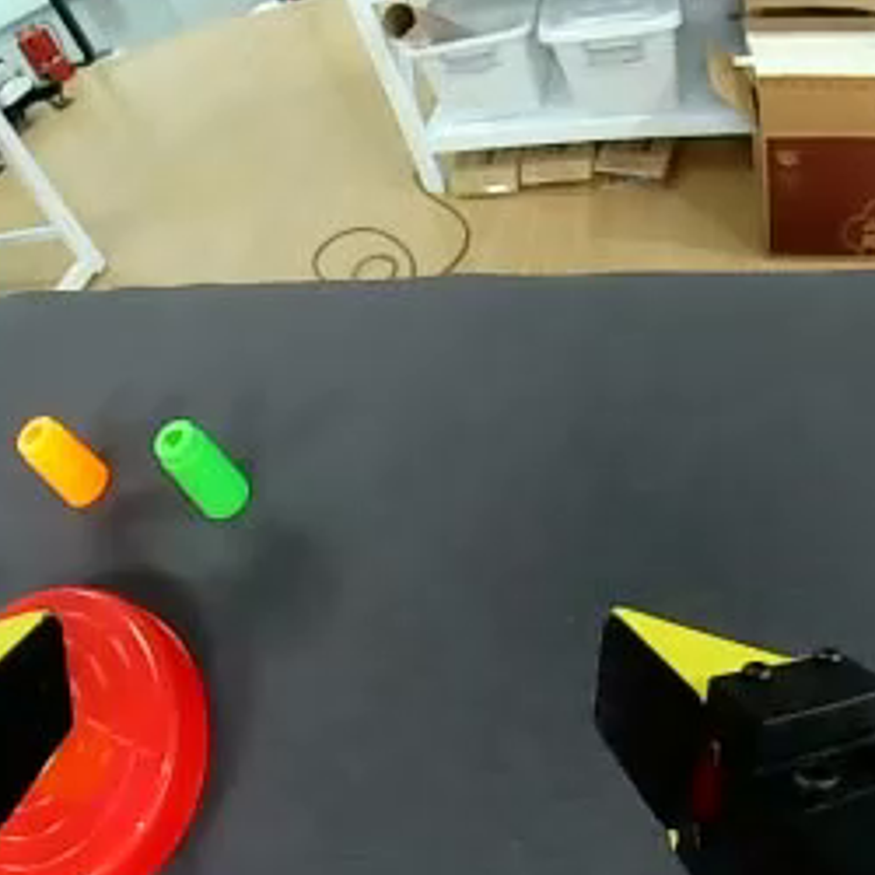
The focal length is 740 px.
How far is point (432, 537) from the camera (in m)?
0.331
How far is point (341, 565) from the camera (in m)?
0.339
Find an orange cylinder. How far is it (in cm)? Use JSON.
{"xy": [54, 449], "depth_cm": 40.6}
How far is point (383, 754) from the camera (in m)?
0.269
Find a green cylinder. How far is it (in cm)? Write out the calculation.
Location: (183, 449)
Opposite edges: (161, 429), (241, 508)
Size in the image = √((241 - 161)² + (508 - 429)²) = 112 px
Real size ≈ 5.8 cm
Depth = focal length × real size / size in the image = 740 × 5.8 / 112 = 38.3 cm
